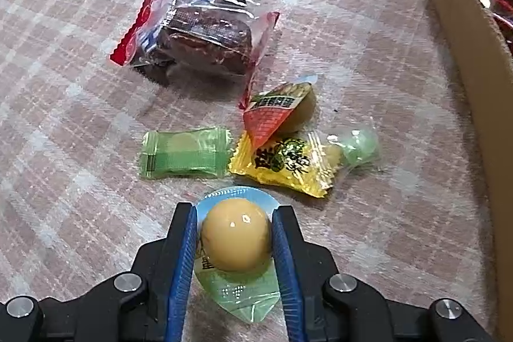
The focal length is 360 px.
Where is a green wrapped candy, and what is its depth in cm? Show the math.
Position in the image: (184, 153)
Edge pixels: (185, 130), (186, 176)
Size in the image = √((186 − 185)² + (176 − 130)²) = 46 px
True size ≈ 2.3 cm
Distance from the camera = focal length × true size / size in the image = 360 × 2.3 / 46 = 18.0 cm
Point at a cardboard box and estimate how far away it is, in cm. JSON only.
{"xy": [494, 128], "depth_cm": 11.5}
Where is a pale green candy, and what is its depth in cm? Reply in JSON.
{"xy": [361, 145], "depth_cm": 14.7}
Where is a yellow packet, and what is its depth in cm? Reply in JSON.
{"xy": [285, 161], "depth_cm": 15.3}
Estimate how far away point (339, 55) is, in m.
0.178
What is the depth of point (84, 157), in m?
0.188
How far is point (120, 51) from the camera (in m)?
0.159
